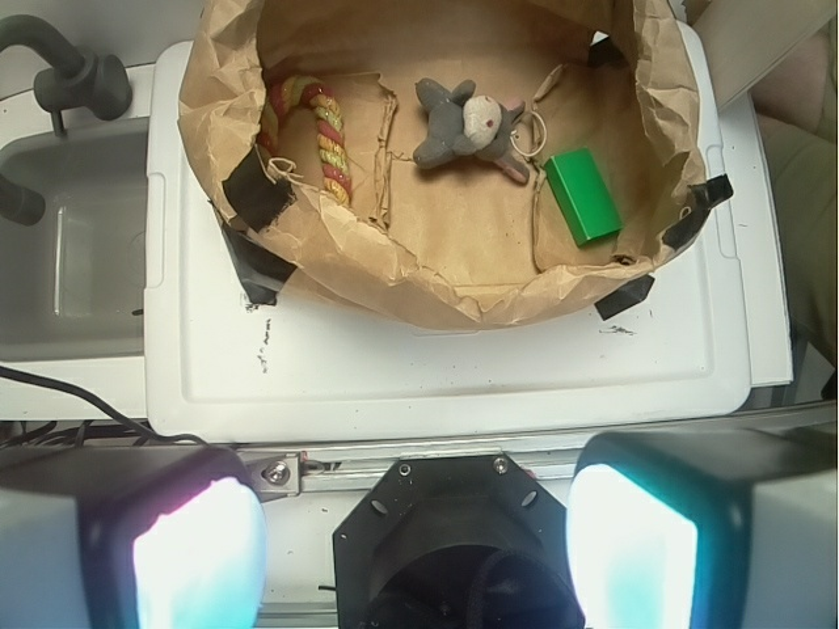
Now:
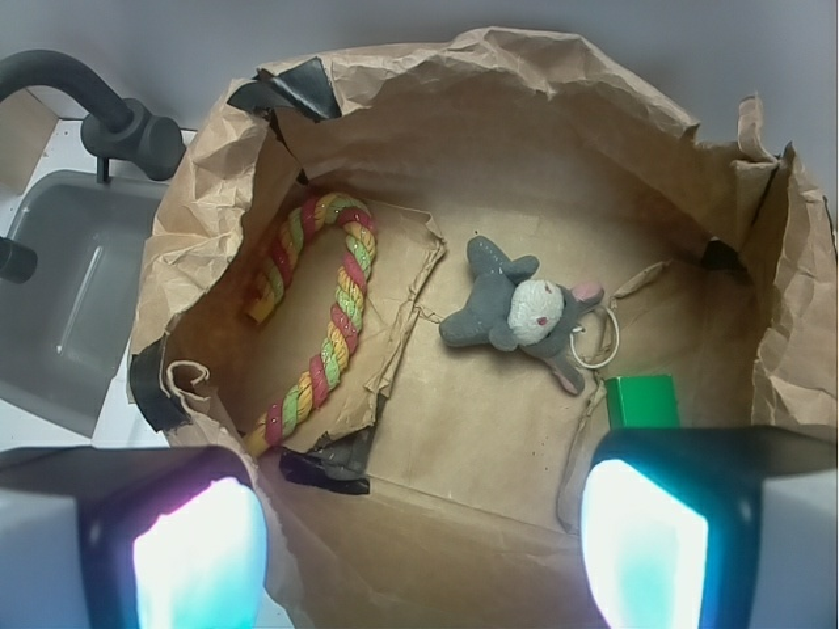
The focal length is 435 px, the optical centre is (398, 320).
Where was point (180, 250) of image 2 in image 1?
[222, 107]
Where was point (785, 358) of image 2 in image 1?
[653, 73]
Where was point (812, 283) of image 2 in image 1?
[656, 21]
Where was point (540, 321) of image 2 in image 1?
[488, 124]
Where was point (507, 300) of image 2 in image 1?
[460, 118]
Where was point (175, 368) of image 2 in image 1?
[273, 162]
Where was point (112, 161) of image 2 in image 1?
[64, 113]
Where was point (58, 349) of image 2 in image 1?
[56, 312]
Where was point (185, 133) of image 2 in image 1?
[128, 70]
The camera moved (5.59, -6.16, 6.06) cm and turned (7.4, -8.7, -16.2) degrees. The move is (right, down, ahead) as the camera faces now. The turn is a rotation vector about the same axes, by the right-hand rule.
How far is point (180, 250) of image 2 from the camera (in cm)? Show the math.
Same point in image 1: (222, 107)
Lens distortion: small
Corrected for the turn = (222, 107) rotated by (-7.4, 8.7, 16.2) degrees = (353, 151)
Parallax in x = 353 − 180 = 173 px
Pixels from centre = 353 − 398 = -45 px
Depth = (focal length × move right − pixels from centre × move ahead) ÷ parallax = (435 × 5.59 − (-45) × 6.06) ÷ 173 = (2431.65 − (-272.7)) ÷ 173 = 2704.35 ÷ 173 = 15.6 cm
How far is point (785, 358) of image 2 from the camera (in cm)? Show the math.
Same point in image 1: (653, 73)
Lens distortion: too large to triangulate
Depth ≈ 12.0 cm
